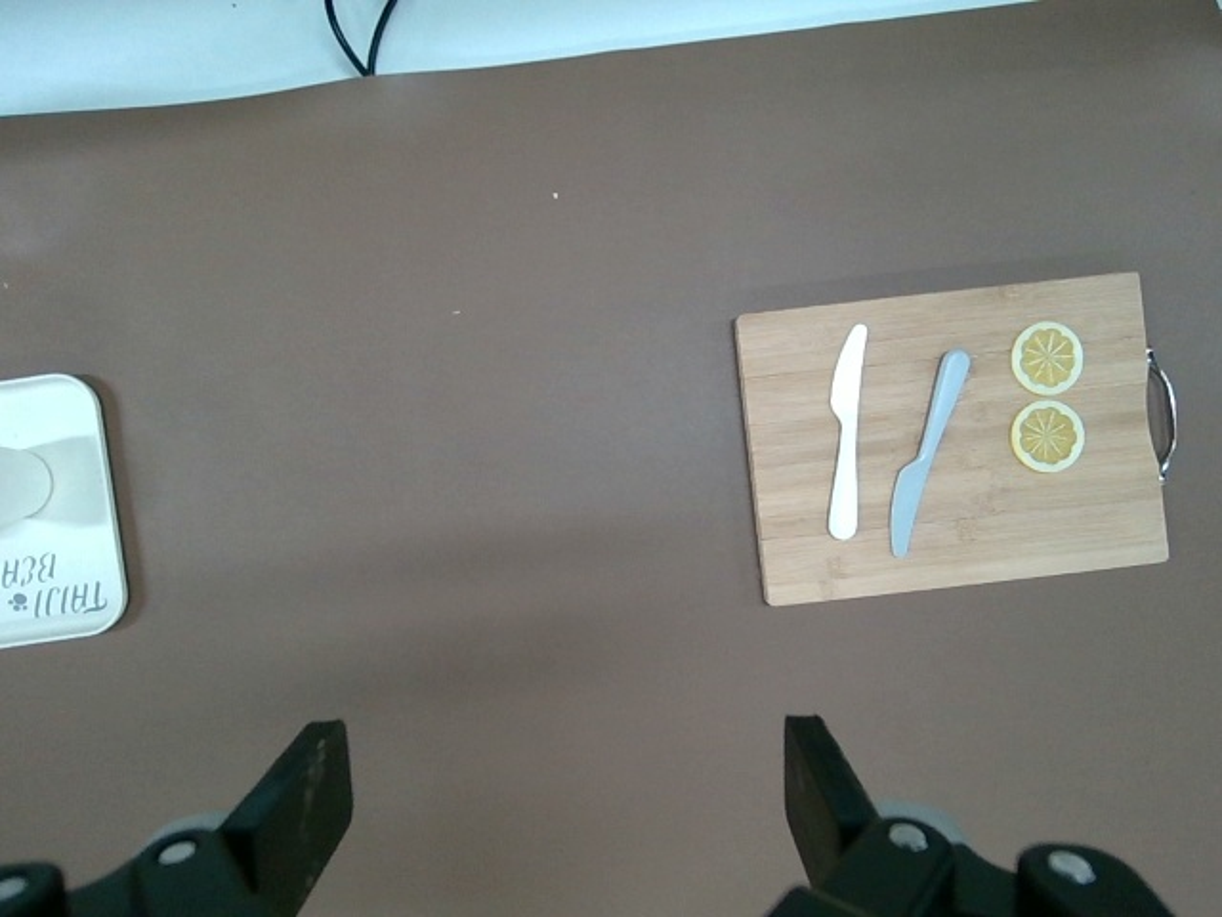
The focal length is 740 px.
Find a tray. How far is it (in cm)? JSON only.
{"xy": [67, 564], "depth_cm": 61.7}
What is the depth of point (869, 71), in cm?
60.9
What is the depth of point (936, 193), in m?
0.609
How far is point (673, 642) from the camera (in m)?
0.614
